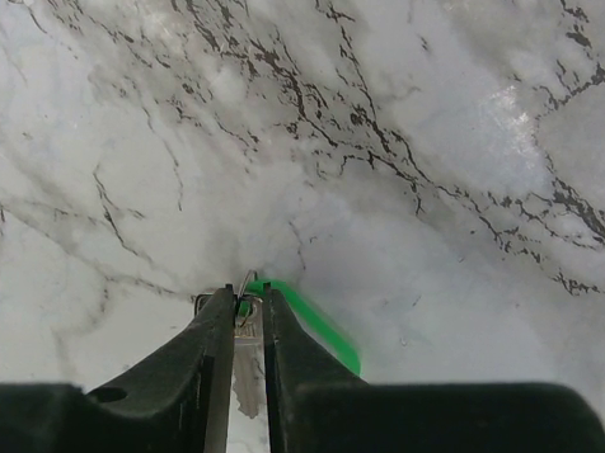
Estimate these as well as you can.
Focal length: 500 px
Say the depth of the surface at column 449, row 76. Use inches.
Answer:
4.8 inches
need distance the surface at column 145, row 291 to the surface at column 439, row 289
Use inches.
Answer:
3.6 inches
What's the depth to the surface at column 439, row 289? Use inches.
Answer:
5.8 inches
